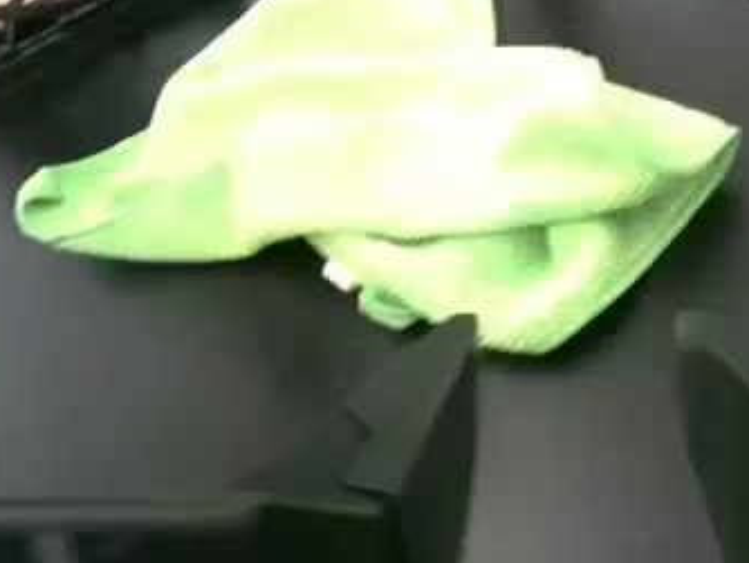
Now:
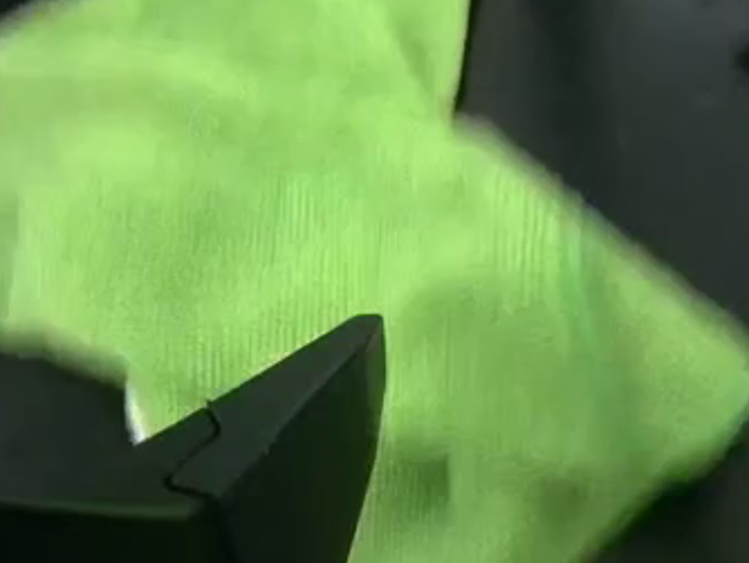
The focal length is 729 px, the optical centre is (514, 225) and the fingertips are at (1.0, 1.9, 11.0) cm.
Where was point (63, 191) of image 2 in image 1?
[251, 154]
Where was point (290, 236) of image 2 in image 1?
[414, 134]
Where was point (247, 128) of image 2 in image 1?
[363, 86]
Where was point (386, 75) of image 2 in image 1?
[447, 33]
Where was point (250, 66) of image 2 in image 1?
[351, 51]
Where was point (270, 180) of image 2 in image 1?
[390, 109]
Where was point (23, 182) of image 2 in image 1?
[220, 160]
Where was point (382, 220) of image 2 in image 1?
[470, 111]
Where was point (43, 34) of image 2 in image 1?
[200, 71]
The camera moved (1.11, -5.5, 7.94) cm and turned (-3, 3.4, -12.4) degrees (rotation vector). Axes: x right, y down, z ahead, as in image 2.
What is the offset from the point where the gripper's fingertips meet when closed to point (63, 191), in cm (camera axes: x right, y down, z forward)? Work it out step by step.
In image 1: (251, 154)
Lens distortion: small
With the camera's turn undone = (251, 154) rotated by (3, -3.4, 12.4) degrees = (225, 52)
Parallax in x = 225 - 63 = 162 px
Pixels from centre = 225 - 514 = -289 px
Depth = (focal length * move right - pixels from centre * move ahead) / parallax = (729 * 1.11 - (-289) * 7.94) / 162 = (809.19 - (-2294.66)) / 162 = 3103.85 / 162 = 19.2 cm
Right of the camera ~ -12.1 cm
Down from the camera ~ -0.9 cm
Offset = (right, down, depth) - fingertips = (-12.1, -0.9, 19.2) - (1.0, 1.9, 11.0) = (-13.1, -2.8, 8.2) cm
Would closing now pinch that exact spot? no
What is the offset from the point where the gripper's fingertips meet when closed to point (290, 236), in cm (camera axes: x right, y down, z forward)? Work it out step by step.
In image 1: (414, 134)
Lens distortion: small
With the camera's turn undone = (414, 134) rotated by (3, -3.4, 12.4) degrees = (395, 70)
Parallax in y = 70 - 236 = -166 px
Pixels from centre = 70 - 225 = -155 px
Depth = (focal length * move down - pixels from centre * move ahead) / parallax = (729 * (-5.5) - (-155) * 7.94) / (-166) = (-4009.5 - (-1230.7)) / (-166) = -2778.8 / (-166) = 16.7 cm
Right of the camera = (x - centre x) * depth / focal length = (290 - 514) * 16.7 / 729 = -5.1 cm
Down from the camera = (y - centre y) * depth / focal length = (236 - 225) * 16.7 / 729 = 0.3 cm
Offset = (right, down, depth) - fingertips = (-5.1, 0.3, 16.7) - (1.0, 1.9, 11.0) = (-6.1, -1.6, 5.7) cm
Would closing now pinch that exact spot? no
